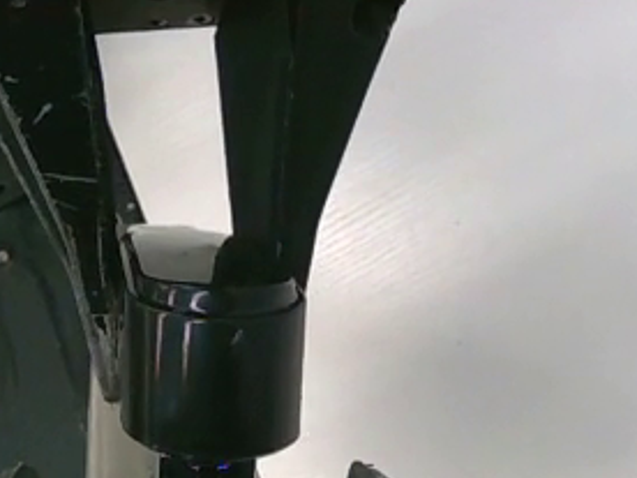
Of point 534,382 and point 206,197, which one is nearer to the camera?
point 534,382

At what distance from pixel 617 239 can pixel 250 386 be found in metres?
0.296

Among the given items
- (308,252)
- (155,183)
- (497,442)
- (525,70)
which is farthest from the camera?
(155,183)

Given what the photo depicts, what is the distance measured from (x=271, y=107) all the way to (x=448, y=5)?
12.90 inches

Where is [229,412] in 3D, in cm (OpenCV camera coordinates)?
(-1.3, 2.6, 13.3)

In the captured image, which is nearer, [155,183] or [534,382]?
[534,382]

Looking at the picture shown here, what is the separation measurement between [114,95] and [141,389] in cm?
38.7

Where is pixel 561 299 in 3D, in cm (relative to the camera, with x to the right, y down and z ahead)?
(10.1, 2.6, 39.2)

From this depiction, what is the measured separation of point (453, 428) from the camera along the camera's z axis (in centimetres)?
38.1

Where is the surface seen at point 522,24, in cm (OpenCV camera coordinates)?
(9.3, -9.8, 45.0)

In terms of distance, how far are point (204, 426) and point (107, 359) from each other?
4.1 centimetres

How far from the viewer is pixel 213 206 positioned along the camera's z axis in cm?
45.5

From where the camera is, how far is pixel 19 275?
0.464 m

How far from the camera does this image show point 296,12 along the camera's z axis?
0.474 feet

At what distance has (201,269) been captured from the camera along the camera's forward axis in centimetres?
14.2

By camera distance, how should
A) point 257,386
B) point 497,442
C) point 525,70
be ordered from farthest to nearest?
1. point 525,70
2. point 497,442
3. point 257,386

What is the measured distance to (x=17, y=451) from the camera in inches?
16.62

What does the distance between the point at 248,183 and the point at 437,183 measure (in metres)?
0.259

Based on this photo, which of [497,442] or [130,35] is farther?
[130,35]

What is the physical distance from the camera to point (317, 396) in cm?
40.1

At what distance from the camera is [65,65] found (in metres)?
0.137

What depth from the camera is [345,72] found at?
0.153m

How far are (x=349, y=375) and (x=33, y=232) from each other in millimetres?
190
